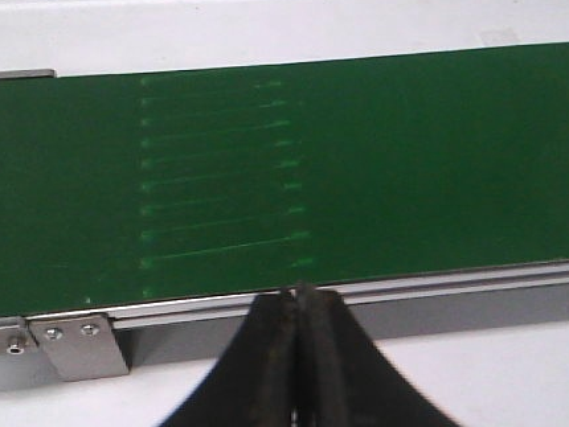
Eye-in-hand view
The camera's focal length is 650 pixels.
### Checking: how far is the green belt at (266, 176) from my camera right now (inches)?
13.1 in

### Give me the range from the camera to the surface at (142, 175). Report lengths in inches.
13.1 in

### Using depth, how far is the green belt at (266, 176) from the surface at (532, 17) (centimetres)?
30.7 cm

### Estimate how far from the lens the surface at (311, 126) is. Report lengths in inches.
13.9 in

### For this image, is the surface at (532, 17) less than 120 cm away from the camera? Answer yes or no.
yes

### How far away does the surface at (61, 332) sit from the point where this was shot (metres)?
0.296 m

